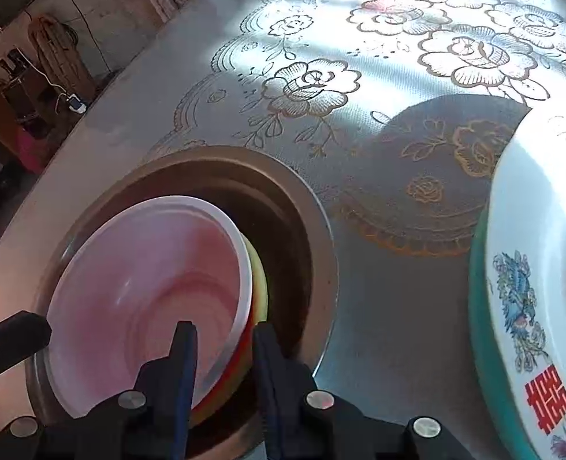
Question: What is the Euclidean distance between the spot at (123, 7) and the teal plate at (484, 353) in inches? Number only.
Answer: 65.0

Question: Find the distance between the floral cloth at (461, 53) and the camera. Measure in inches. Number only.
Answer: 9.9

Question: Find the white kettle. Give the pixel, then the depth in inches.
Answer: No white kettle in this image

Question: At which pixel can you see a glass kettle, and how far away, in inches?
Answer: Not in frame

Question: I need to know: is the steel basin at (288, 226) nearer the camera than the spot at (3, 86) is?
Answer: Yes

